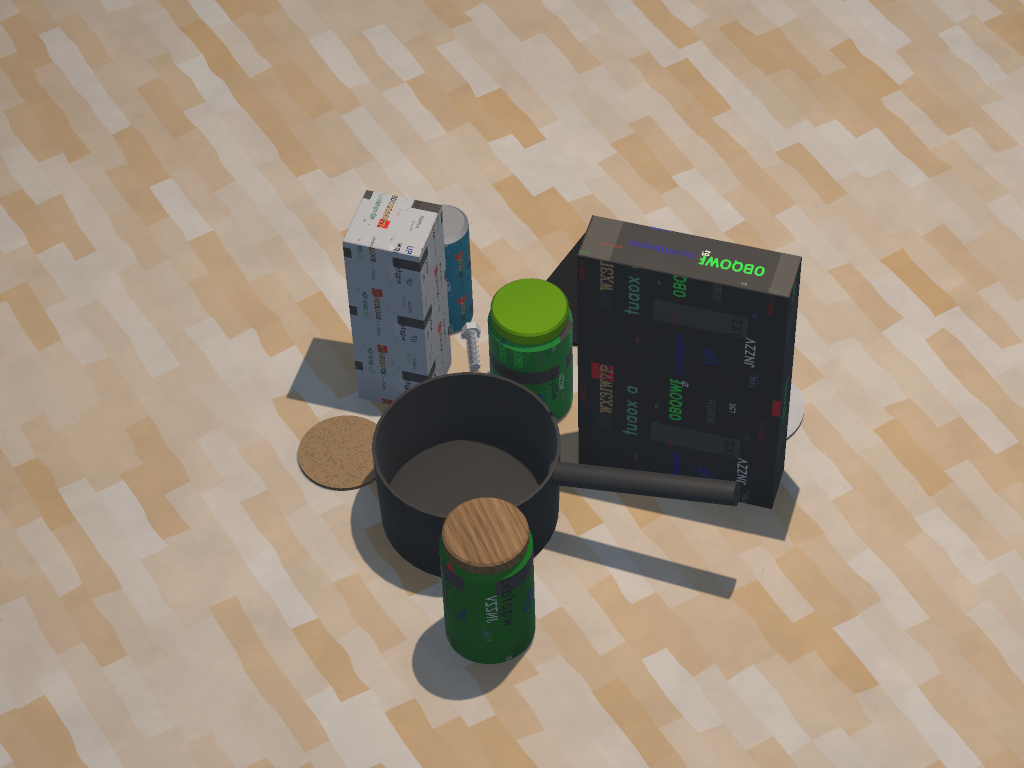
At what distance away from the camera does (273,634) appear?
242.1cm

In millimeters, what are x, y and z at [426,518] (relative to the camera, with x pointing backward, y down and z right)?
(-2392, 119, -75)

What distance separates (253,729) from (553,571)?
0.310 metres

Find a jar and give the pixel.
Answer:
[487, 580]

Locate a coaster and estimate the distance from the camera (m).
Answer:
[339, 453], 2.548 m

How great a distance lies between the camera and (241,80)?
9.465 ft

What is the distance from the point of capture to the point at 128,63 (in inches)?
114.41

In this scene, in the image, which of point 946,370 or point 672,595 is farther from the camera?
point 946,370

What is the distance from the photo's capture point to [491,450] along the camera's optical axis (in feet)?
8.353

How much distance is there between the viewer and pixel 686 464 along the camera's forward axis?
248.5cm

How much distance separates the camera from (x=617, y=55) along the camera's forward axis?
9.501 feet

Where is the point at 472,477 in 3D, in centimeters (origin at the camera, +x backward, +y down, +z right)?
(-252.6, 8.7, -3.7)

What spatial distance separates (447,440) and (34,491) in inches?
15.30

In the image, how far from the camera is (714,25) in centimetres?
292.3

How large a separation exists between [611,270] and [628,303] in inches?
1.60

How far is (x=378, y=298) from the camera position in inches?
97.39

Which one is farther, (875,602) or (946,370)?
(946,370)

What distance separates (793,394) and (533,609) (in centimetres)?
37.2
